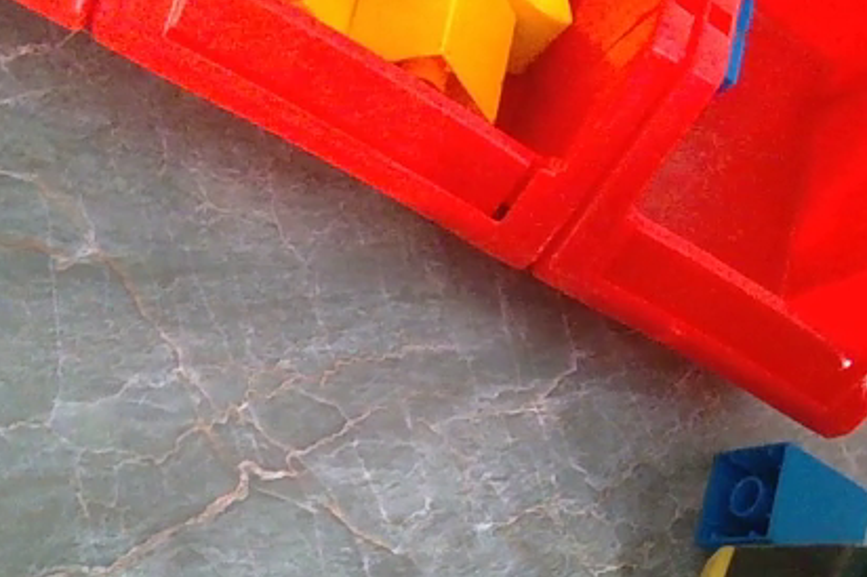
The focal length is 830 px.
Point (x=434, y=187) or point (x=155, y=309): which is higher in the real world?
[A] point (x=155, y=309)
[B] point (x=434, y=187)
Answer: B
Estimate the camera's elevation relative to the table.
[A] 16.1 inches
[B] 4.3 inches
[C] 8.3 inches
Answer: C
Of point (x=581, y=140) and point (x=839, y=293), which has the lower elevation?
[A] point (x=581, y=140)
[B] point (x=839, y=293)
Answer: B
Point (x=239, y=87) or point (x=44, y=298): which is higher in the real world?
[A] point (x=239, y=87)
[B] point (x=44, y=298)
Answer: A
